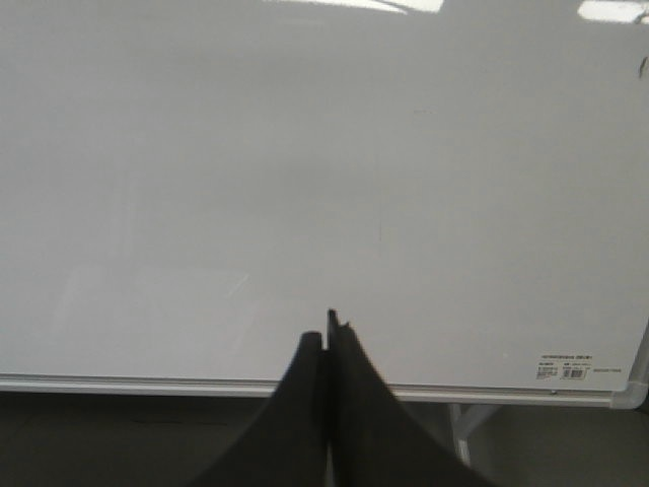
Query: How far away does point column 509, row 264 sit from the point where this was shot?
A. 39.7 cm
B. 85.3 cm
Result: A. 39.7 cm
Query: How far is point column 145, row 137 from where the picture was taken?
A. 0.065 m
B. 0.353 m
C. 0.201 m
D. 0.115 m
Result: B. 0.353 m
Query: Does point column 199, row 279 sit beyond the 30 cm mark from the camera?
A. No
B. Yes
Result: B. Yes
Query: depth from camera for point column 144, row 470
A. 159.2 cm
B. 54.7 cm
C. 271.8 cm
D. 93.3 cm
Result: D. 93.3 cm
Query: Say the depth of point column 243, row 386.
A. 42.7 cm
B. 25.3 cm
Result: A. 42.7 cm
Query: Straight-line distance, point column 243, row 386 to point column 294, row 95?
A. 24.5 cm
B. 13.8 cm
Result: A. 24.5 cm
